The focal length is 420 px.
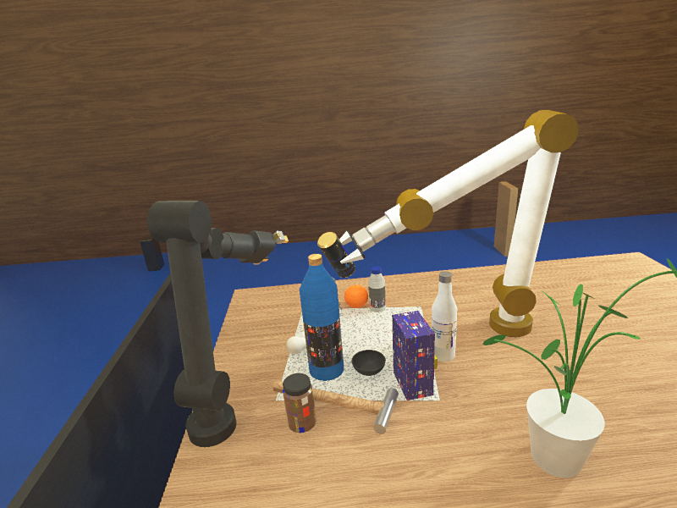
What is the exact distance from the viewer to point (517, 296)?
3.571ft

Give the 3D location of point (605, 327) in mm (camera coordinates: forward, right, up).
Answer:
(1143, 722, -198)

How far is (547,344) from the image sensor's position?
1.094 m

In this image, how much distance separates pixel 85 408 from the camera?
794 millimetres

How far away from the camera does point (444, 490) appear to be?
2.433ft

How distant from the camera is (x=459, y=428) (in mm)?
864

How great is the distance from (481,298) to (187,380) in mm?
900

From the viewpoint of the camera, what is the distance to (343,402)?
929 millimetres

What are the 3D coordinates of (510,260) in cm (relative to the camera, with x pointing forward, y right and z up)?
(108.7, 44.3, -1.6)

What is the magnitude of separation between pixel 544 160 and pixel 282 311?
0.849 m

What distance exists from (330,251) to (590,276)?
930 mm

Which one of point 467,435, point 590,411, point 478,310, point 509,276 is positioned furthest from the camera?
point 478,310

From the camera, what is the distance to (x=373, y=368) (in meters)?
1.048

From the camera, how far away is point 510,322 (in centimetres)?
113.6

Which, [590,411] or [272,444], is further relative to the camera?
[272,444]

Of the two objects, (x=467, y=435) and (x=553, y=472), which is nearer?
(x=553, y=472)

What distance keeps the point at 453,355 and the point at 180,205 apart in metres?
0.732

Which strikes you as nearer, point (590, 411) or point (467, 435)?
point (590, 411)

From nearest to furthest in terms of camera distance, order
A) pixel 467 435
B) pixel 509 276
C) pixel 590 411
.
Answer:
pixel 590 411 → pixel 467 435 → pixel 509 276

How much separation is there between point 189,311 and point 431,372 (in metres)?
0.522

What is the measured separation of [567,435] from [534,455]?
0.341ft

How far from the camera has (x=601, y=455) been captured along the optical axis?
0.782 m

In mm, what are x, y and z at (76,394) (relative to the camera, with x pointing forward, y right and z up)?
(2195, -1361, -732)
